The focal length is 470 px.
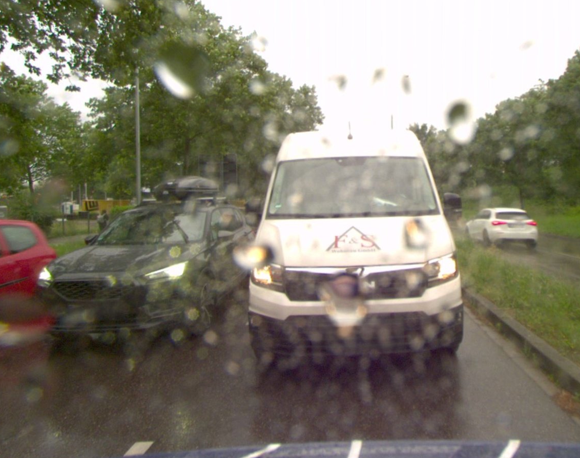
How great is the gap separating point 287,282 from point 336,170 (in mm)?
1745

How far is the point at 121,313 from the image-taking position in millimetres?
5179

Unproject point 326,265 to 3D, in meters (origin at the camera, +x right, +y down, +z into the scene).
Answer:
(0.34, 0.30, 3.94)

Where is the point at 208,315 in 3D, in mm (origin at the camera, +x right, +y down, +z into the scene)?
(-965, 1087, 6219)

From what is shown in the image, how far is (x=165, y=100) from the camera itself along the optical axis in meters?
23.1

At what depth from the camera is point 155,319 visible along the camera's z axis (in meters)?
5.30

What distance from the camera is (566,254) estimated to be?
1274cm

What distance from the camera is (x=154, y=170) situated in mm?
48153

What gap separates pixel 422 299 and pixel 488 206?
184 feet

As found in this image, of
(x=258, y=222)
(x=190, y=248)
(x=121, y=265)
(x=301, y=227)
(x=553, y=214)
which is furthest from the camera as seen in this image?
(x=553, y=214)

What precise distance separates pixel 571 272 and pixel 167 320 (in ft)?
31.6

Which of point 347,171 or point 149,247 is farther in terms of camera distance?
point 149,247

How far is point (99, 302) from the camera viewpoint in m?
5.27

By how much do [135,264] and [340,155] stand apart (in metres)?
2.76

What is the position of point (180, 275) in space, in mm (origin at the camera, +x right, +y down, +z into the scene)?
(-1187, 528, 5611)

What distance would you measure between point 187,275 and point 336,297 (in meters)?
2.36

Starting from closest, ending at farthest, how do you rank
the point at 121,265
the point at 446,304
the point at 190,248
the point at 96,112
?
the point at 446,304
the point at 121,265
the point at 190,248
the point at 96,112

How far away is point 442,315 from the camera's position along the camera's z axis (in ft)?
12.4

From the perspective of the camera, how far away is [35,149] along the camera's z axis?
1554 centimetres

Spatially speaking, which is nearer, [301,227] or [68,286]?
[301,227]

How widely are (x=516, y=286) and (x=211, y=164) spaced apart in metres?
28.6

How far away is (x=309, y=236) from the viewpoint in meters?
4.21

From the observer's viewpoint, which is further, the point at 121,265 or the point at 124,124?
the point at 124,124
